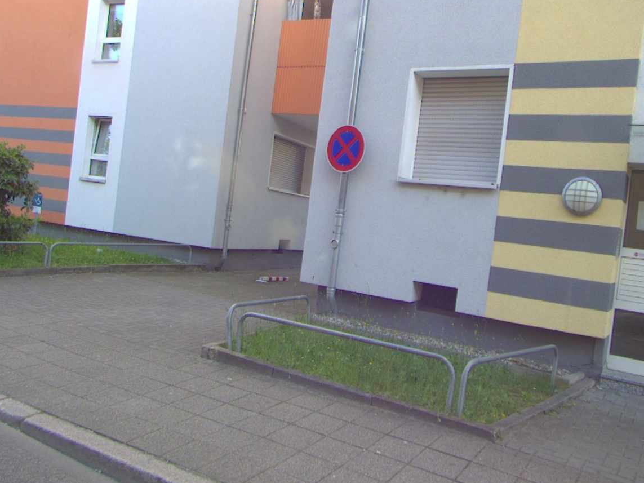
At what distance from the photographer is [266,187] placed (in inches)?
531

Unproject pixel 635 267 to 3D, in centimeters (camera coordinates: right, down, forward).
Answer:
(336, 27, 580)

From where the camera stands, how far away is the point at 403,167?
6.86 meters

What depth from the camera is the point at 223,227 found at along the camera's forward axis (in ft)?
40.1

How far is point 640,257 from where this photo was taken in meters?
5.79

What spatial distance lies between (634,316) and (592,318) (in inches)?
22.2

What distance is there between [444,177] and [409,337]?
6.39 ft

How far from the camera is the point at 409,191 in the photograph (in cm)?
682

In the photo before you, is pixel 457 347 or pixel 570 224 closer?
pixel 570 224

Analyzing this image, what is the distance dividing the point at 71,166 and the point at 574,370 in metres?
12.4

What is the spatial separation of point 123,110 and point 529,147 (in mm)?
10219

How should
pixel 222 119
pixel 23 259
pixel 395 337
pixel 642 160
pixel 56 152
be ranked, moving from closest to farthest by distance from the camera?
pixel 642 160
pixel 395 337
pixel 23 259
pixel 222 119
pixel 56 152

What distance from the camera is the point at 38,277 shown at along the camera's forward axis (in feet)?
30.3

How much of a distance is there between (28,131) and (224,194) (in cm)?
639

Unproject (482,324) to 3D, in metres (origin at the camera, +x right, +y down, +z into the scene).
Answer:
(1.87, 0.93, 6.40)

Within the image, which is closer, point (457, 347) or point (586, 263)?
point (586, 263)

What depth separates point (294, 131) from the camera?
14338 mm

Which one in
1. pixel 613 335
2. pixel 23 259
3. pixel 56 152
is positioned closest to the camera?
pixel 613 335

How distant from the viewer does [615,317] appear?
19.4 feet

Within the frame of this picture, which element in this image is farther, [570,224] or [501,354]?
[501,354]

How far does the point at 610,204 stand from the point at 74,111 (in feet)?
41.7

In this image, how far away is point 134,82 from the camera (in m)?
13.1

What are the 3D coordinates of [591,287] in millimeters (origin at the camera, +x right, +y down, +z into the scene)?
(2797, 462, 5639)
